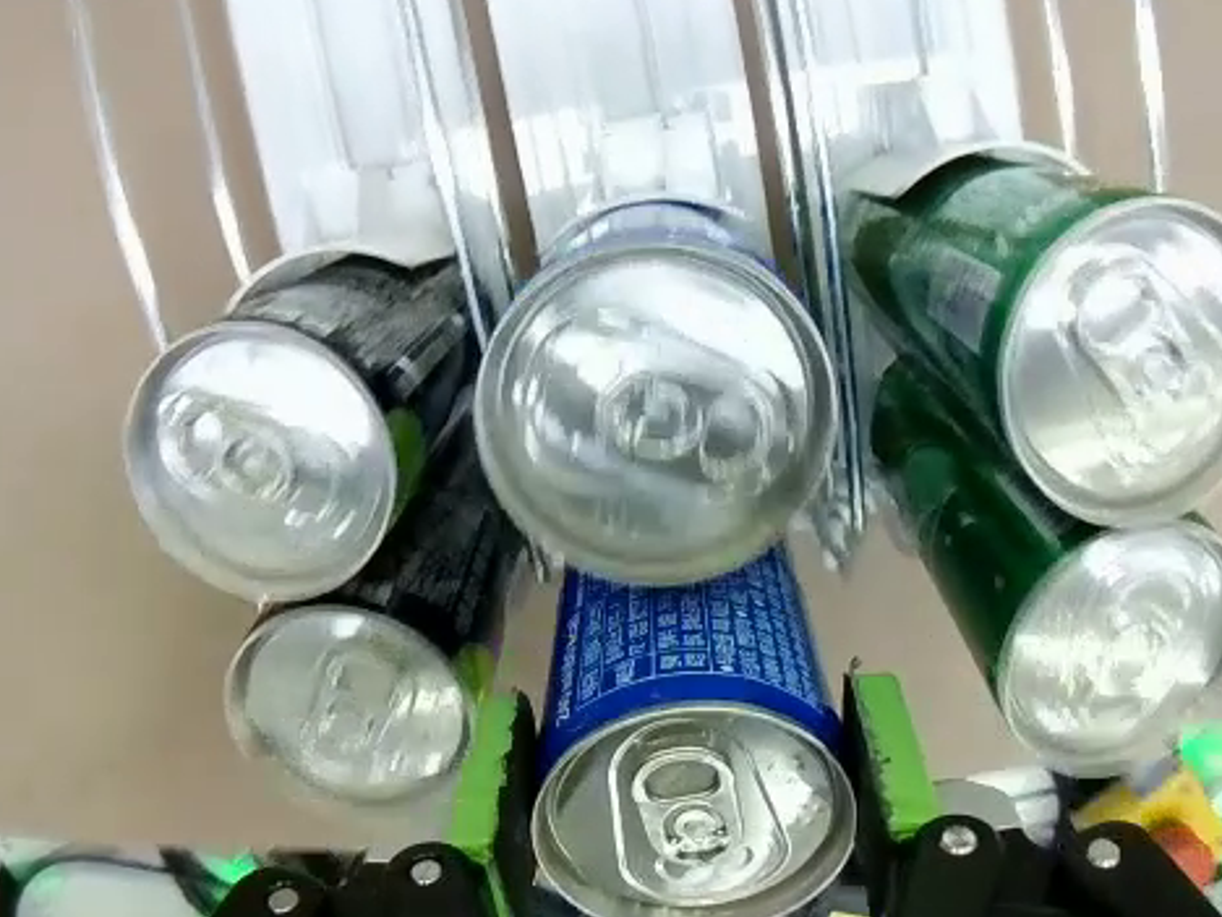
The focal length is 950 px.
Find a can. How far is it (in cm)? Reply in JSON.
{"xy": [698, 808], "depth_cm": 13.9}
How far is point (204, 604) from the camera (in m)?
0.317
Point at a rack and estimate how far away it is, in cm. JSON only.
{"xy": [494, 37], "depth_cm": 23.5}
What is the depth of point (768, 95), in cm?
23.9
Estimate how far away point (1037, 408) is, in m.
0.130
